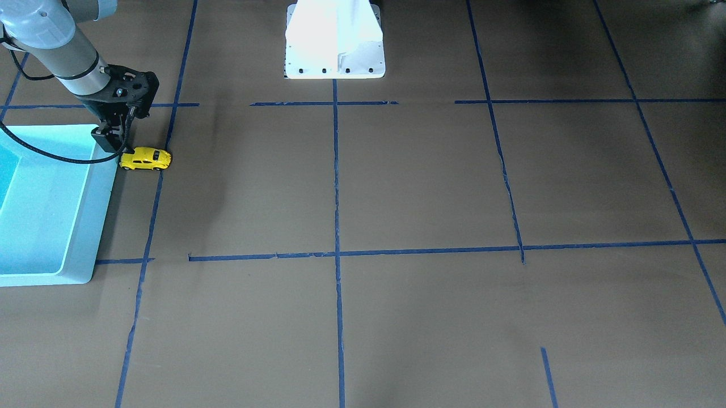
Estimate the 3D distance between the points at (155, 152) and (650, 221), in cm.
113.2
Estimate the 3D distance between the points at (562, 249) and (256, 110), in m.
0.787
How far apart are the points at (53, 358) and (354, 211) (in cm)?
63.8
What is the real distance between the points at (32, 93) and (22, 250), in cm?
42.0
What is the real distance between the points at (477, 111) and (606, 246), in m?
0.439
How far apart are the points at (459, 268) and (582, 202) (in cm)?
35.0
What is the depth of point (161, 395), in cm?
71.1
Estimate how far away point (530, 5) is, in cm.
118.4
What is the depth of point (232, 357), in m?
0.744
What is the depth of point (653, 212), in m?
0.909
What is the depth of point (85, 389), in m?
0.710
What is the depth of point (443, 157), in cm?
94.4
